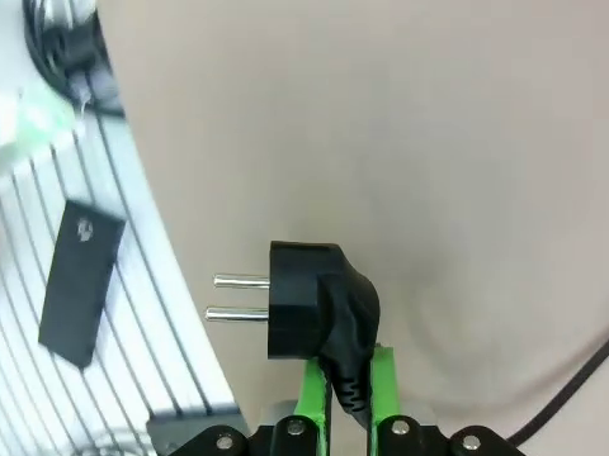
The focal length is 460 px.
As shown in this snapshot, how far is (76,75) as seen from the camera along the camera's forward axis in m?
0.35

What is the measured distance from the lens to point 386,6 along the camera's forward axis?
0.637 feet

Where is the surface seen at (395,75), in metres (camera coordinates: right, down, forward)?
(0.040, -0.069, 0.197)

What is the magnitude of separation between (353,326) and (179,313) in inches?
11.35

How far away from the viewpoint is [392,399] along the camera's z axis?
0.11 metres

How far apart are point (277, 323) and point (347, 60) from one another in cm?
13.2

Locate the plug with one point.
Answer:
(302, 297)

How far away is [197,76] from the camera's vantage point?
211 millimetres

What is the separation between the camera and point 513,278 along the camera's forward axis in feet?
0.64

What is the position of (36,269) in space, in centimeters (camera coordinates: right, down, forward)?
(-26.7, 3.7, 40.1)

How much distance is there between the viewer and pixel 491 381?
20.0 centimetres

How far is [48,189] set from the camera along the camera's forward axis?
390mm

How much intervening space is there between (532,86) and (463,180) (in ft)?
0.18

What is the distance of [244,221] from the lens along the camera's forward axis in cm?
21.3

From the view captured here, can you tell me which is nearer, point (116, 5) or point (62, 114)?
point (116, 5)

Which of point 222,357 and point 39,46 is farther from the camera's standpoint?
point 39,46

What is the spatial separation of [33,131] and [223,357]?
0.31 metres

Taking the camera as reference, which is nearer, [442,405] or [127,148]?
[442,405]
